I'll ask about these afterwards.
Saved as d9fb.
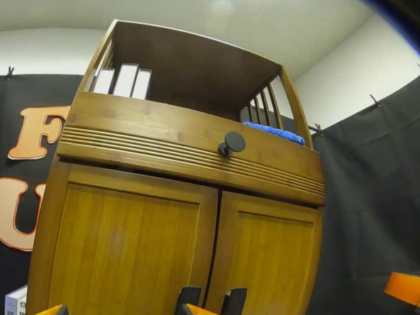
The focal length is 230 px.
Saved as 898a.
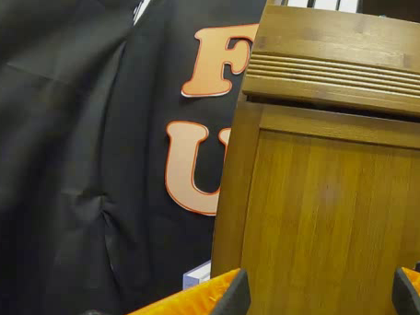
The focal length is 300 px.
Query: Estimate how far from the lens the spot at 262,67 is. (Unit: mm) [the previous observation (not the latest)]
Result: 776
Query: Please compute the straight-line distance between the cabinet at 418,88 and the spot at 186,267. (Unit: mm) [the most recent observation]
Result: 919
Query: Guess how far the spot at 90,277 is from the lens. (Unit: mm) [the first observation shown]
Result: 240
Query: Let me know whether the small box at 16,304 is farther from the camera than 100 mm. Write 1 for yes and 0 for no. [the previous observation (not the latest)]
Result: 1
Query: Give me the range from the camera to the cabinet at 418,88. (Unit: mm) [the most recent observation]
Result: 267
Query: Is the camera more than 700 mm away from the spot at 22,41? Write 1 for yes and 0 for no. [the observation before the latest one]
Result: 1
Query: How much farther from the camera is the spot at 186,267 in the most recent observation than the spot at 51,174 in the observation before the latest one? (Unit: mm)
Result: 679
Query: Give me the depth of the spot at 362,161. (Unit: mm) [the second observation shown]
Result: 288
